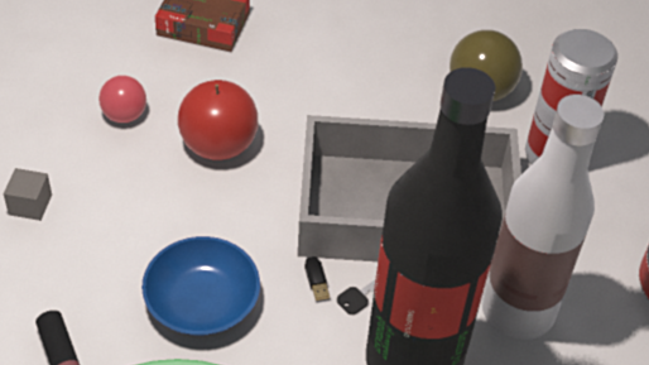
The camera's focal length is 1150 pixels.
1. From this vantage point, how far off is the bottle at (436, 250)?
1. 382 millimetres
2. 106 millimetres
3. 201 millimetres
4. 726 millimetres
4. 726 millimetres
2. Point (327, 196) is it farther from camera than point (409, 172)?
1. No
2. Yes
2. Yes
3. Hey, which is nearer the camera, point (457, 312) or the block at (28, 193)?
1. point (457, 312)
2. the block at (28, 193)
1. point (457, 312)
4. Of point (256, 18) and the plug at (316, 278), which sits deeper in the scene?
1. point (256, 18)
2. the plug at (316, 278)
1. point (256, 18)
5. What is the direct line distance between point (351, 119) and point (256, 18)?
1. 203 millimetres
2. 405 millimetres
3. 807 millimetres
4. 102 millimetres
1. 203 millimetres
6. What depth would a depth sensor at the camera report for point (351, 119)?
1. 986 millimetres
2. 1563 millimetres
1. 986 millimetres
